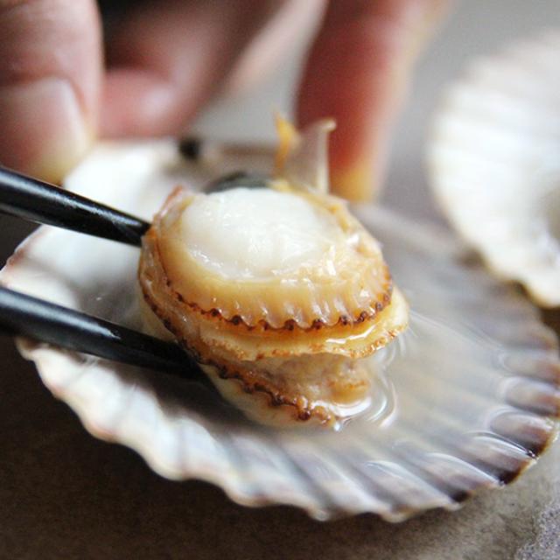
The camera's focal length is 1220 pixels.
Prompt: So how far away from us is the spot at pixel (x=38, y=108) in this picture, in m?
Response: 0.190 meters

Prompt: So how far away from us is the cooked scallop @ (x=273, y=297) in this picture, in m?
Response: 0.165 meters

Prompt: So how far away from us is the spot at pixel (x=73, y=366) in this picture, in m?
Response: 0.155 meters

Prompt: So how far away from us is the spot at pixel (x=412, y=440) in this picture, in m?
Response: 0.170 meters

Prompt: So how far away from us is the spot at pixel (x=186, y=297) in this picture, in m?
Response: 0.165 meters

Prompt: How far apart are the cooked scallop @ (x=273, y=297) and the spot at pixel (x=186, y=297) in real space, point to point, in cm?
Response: 1.2 centimeters

